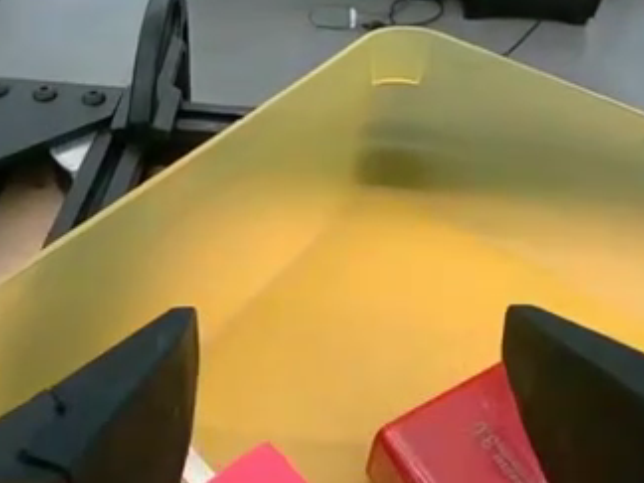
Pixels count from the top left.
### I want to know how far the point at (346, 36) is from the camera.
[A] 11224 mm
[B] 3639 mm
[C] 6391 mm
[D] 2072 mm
D

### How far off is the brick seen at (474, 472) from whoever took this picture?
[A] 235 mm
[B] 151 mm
B

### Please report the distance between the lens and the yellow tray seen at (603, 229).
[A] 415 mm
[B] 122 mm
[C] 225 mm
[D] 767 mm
C

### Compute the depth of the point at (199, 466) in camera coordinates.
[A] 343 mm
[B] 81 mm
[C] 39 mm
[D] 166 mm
D

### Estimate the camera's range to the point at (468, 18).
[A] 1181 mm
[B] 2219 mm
B

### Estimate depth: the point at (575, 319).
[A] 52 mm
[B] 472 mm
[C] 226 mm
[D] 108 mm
C

